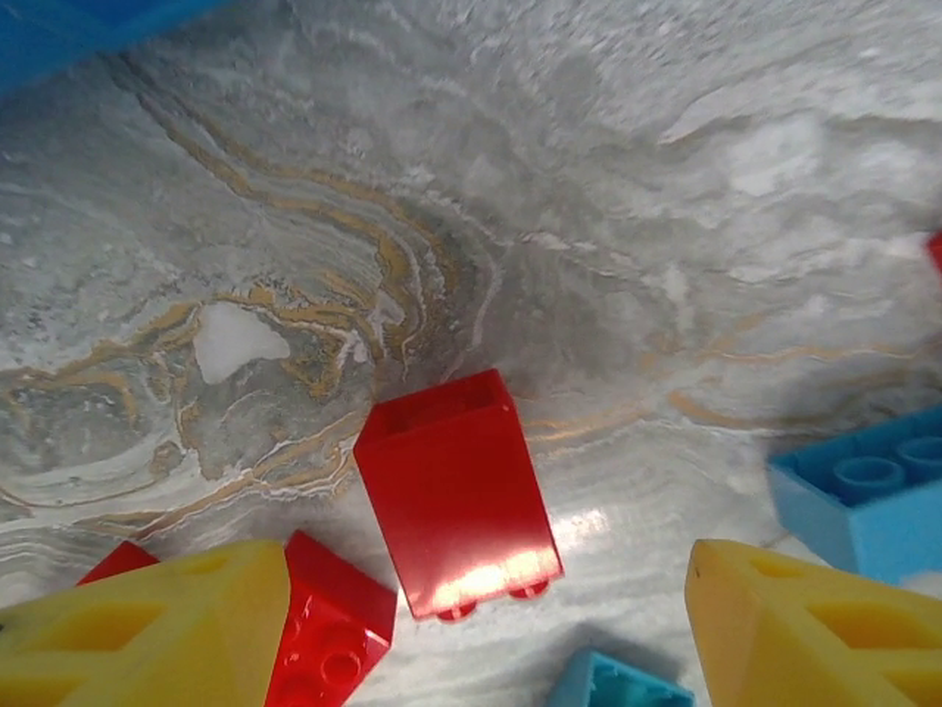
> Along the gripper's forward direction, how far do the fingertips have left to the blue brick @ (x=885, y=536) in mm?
21 millimeters
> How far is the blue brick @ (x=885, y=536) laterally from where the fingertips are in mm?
right 82 millimeters
